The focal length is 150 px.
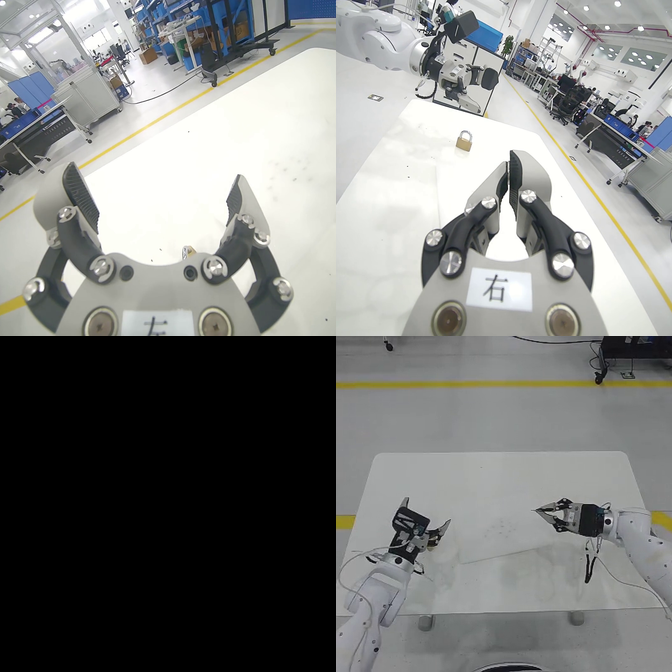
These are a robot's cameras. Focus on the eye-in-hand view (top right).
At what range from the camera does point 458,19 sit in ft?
0.752

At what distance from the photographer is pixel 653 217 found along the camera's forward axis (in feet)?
7.402

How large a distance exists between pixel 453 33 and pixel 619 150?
3.170m

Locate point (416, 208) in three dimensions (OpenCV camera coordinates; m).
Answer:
(-0.162, 0.075, 0.280)

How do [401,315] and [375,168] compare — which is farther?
[375,168]

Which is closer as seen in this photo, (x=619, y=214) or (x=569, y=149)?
(x=619, y=214)

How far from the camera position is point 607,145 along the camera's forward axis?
110.79 inches

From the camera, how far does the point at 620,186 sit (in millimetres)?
2576

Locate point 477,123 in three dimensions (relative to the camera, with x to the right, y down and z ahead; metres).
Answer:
(-0.106, -0.187, 0.628)

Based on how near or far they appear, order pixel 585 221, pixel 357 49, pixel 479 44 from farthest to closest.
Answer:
pixel 479 44 → pixel 585 221 → pixel 357 49

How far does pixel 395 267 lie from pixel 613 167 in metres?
3.883

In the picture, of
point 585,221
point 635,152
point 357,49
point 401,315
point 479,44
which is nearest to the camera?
point 401,315

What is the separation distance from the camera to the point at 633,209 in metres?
2.177

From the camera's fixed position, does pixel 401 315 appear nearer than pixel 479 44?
Yes

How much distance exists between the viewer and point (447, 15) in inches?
9.27

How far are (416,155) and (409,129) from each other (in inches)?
4.88

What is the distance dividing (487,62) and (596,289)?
214.6cm

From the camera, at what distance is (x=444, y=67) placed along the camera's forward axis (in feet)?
0.981

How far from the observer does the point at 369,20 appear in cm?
24.6

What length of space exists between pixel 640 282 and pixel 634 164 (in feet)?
5.542

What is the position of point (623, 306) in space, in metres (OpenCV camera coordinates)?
(0.239, 0.278, 0.284)

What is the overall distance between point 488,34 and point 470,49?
29.8 centimetres

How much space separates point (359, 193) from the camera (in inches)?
10.17
